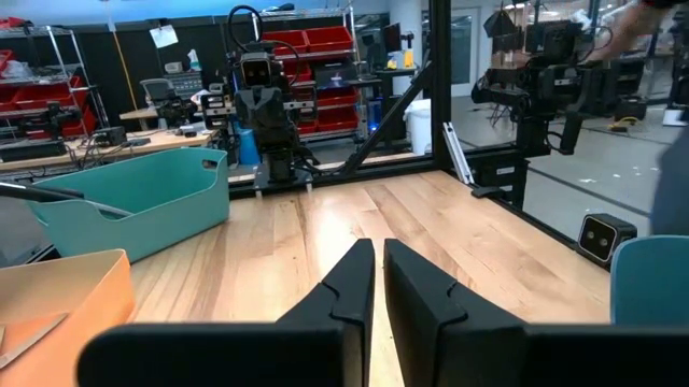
Input: How far apart, point to point, are the surface at column 397, row 94 and the surface at column 547, row 76, in m? A rough figure will do.
Output: My estimate is 3.9 meters.
Input: How much distance separates the camera from the surface at column 351, row 211, in m? A rough figure will do.
Output: The surface at column 351, row 211 sits about 0.6 meters away.
Input: Range to the surface at column 129, row 36, in m? A rough figure will do.
Output: Around 4.5 meters.
Input: how far is it the surface at column 151, row 358 to the surface at column 52, row 54
Answer in m. A rough figure will do.
Output: Looks like 5.9 meters.
Input: Tell me how far into the scene the surface at column 547, row 76 sits, measured from the camera. Answer in m. A rough figure will do.
Output: It's 0.8 meters away.
